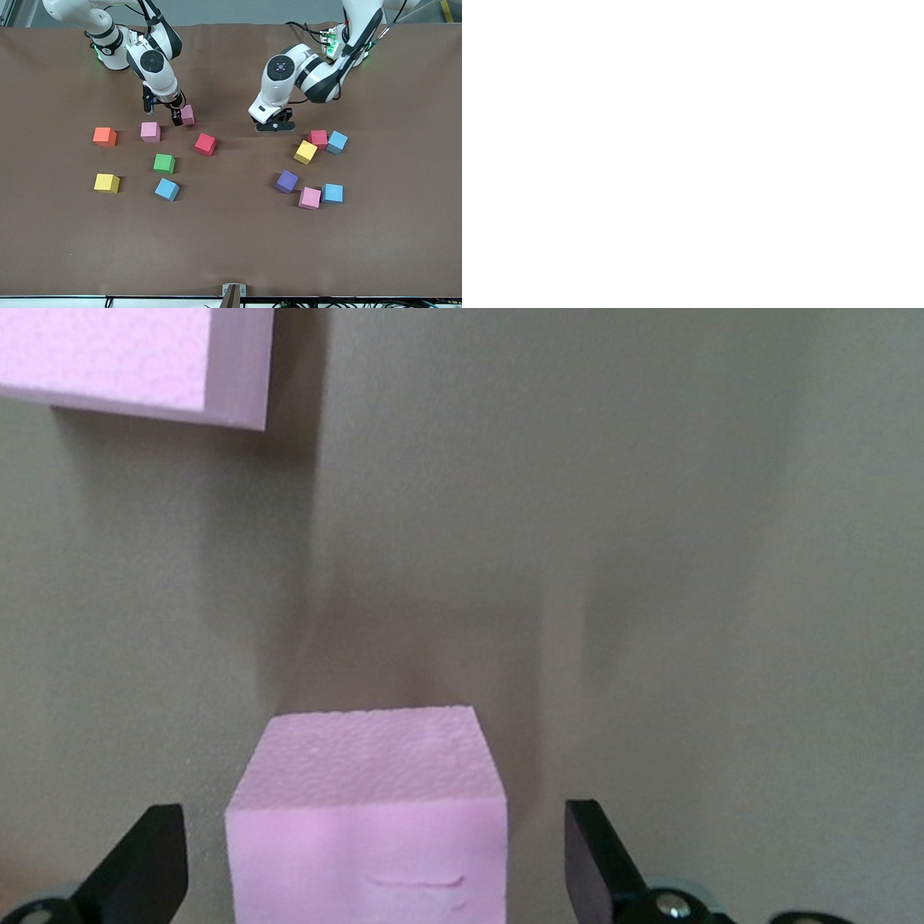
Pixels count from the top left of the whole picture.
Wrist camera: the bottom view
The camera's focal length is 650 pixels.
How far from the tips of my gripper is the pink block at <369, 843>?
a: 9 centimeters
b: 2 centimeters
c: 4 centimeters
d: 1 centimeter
c
